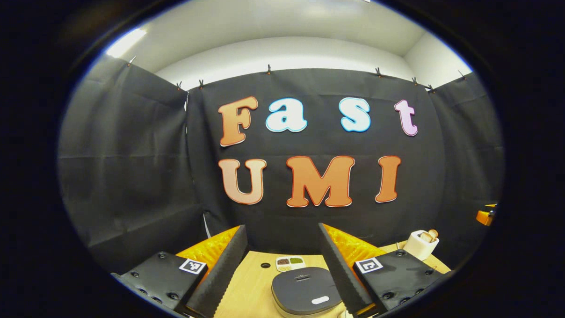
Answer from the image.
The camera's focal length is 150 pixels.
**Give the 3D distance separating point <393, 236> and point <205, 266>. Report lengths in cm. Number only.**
115.4

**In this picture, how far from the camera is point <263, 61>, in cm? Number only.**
90.1

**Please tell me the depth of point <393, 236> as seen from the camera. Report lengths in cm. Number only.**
68.3

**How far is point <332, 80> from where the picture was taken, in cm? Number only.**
80.8

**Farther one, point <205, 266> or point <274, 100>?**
point <274, 100>

